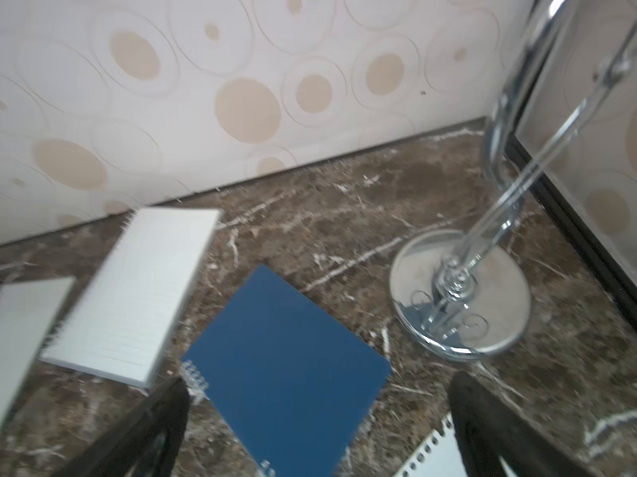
Measured from the camera, the point at (33, 245) is 0.528 metres away.
Measured from the camera, the point at (444, 65) is 0.410 metres away.
Measured from the camera, the point at (221, 337) is 0.346 metres away.
Measured from the camera, the point at (528, 360) is 0.266 metres away.
Measured from the camera, the point at (213, 348) is 0.340 metres away.
Measured from the camera, the point at (32, 217) is 0.544 metres away.
